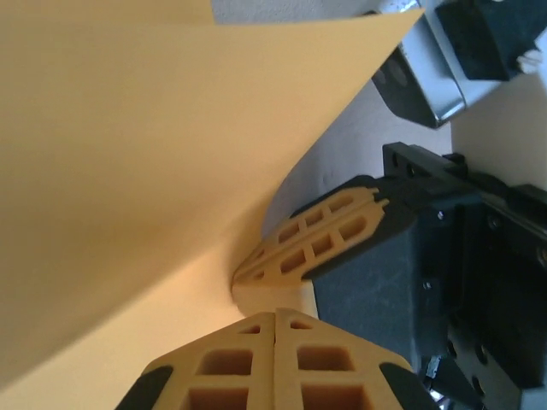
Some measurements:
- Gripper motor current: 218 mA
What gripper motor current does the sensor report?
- The reported gripper motor current is 218 mA.
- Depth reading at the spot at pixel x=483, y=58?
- ~8 cm
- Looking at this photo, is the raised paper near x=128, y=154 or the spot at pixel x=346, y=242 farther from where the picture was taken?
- the spot at pixel x=346, y=242
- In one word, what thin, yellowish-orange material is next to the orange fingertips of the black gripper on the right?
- Paper
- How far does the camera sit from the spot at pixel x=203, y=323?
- ~12 cm
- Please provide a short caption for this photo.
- Robot grippers beside a curved yellowish-orange sheet
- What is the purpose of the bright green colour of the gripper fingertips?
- The fingertips are orange, not green.
